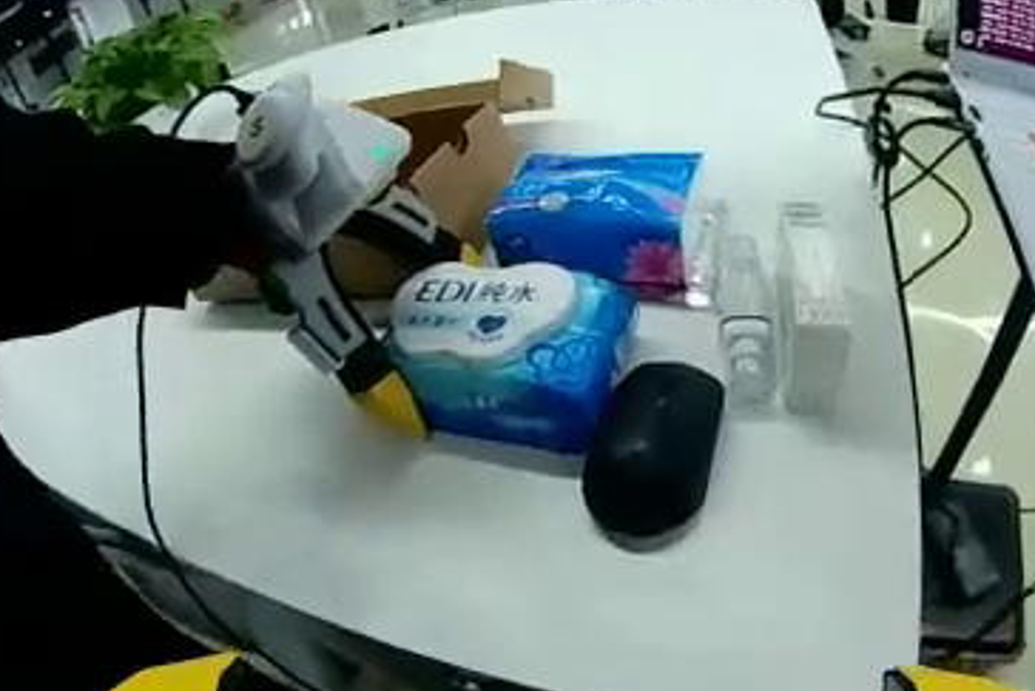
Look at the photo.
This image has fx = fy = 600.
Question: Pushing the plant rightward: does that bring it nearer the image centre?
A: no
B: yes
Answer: B

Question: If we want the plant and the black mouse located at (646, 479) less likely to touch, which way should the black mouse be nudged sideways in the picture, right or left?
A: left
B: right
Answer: B

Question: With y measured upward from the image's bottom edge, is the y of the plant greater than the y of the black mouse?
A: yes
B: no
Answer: A

